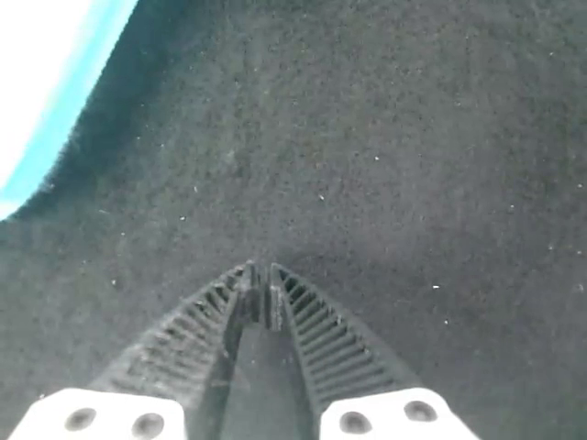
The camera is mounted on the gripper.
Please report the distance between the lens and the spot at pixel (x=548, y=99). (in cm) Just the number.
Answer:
14.8
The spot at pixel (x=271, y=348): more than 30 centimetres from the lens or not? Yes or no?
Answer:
No
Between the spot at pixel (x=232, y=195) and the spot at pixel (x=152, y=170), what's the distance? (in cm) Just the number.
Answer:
3.0
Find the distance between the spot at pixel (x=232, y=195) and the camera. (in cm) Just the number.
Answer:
14.9
